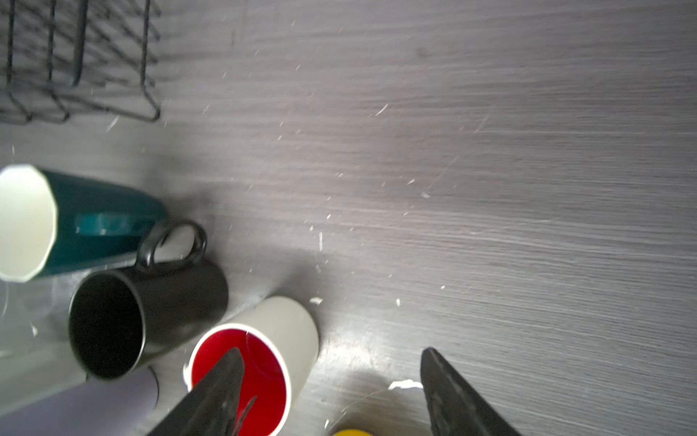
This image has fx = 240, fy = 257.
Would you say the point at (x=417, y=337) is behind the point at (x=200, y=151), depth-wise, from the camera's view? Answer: nope
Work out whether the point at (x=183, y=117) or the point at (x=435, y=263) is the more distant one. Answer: the point at (x=183, y=117)
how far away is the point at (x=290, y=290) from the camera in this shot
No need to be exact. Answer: 10 inches
